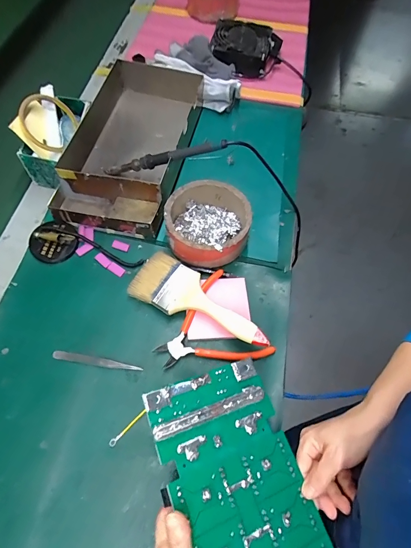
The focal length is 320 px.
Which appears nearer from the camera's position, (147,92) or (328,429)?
(328,429)

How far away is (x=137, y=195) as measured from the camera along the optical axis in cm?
48.0

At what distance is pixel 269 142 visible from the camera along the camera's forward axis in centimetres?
60.9

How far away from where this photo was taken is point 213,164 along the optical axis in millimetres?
578

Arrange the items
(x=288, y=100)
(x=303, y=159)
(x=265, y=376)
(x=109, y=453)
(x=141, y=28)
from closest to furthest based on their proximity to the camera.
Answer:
(x=109, y=453) < (x=265, y=376) < (x=288, y=100) < (x=141, y=28) < (x=303, y=159)

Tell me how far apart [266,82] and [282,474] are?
68.8 centimetres

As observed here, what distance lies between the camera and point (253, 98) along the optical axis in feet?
2.125

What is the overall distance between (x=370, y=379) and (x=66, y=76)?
1.598 meters

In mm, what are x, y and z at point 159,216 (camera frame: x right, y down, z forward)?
(-68, -84, 478)

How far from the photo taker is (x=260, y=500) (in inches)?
12.04

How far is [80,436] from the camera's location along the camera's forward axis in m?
0.377

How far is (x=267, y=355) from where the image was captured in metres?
0.419

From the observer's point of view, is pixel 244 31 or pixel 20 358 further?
pixel 244 31

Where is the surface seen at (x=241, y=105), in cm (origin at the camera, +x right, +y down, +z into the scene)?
(7.2, -33.5, 64.7)

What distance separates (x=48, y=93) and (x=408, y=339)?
1.992 feet

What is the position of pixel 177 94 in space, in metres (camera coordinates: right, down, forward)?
(-0.053, -0.336, 0.608)

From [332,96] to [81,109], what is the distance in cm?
176.7

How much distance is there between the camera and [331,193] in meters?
1.551

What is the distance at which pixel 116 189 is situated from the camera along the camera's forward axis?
0.481 m

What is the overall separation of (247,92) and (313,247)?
0.933m

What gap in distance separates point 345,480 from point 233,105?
63.5cm

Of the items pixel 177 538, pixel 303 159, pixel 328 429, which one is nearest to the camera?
pixel 177 538

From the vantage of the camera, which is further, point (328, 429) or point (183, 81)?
point (183, 81)
